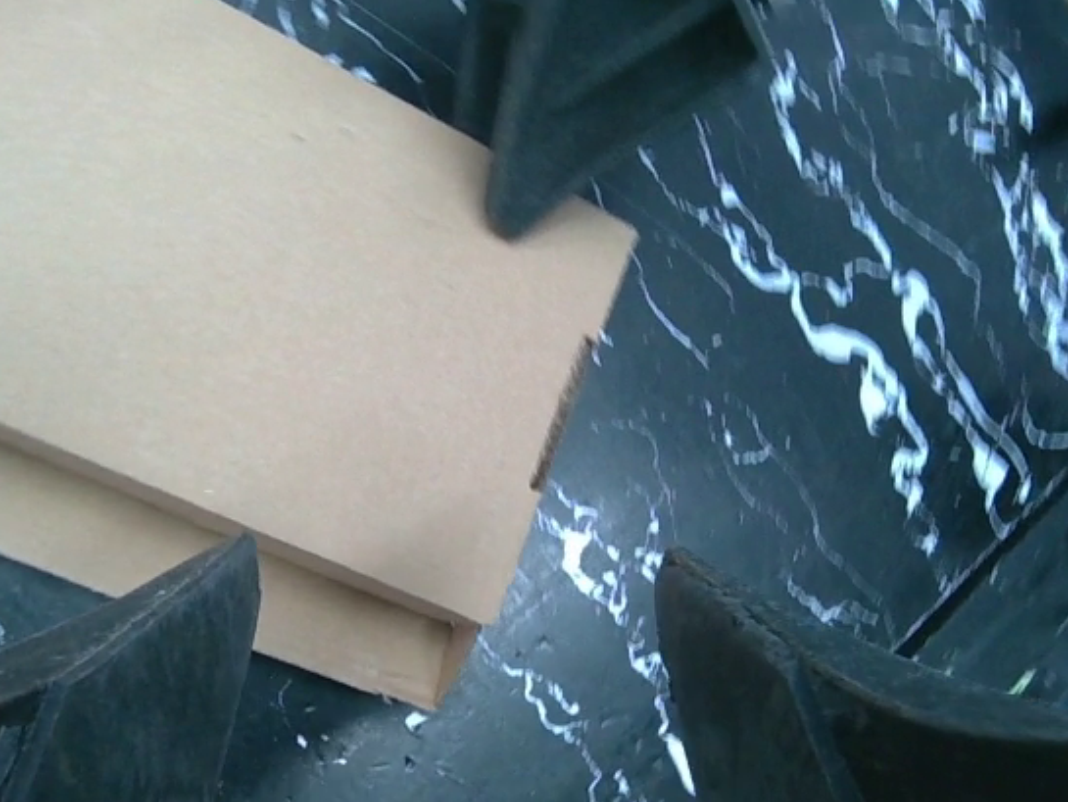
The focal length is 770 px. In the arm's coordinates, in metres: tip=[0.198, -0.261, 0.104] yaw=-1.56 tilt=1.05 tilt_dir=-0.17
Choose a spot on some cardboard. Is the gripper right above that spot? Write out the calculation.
Cardboard: pixel (159, 251)
Going straight down, the gripper lands at: (394, 565)
Error right in the image ≈ -0.062 m
Error up in the image ≈ 0.079 m
Image right, in the arm's axes = (cos(yaw), sin(yaw)) = (cos(-1.56), sin(-1.56)) = (0.011, -1.000)
Image up, in the arm's axes = (-sin(yaw), cos(yaw)) = (1.000, 0.011)
Move = error right × image right + error up × image up = -0.062 × (0.011, -1.000) + 0.079 × (1.000, 0.011) = (0.078, 0.063) m
Goal = tip + move = (0.198, -0.261) + (0.078, 0.063) = (0.276, -0.198) m
Distance to move = √(0.078² + 0.063²) = 0.100 m
Lined up (within 0.02 m)? 0.100 ≥ 0.02, so no
